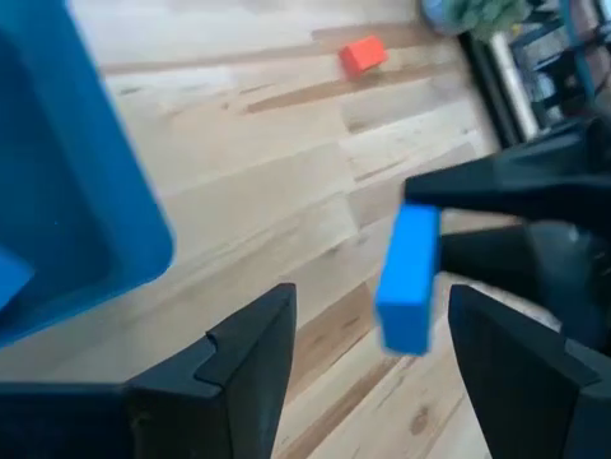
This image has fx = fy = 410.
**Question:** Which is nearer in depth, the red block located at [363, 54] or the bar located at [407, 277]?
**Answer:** the bar

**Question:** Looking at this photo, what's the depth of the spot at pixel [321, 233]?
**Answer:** roughly 38 cm

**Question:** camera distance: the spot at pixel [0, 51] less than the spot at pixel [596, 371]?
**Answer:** no

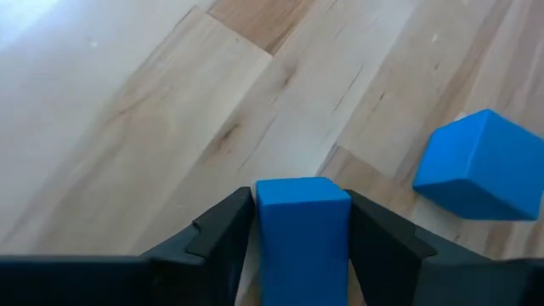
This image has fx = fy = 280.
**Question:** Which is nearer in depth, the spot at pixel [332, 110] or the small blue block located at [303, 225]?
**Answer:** the small blue block located at [303, 225]

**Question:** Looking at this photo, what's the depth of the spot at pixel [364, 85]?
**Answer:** roughly 12 cm

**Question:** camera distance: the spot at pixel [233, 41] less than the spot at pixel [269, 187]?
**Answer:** no

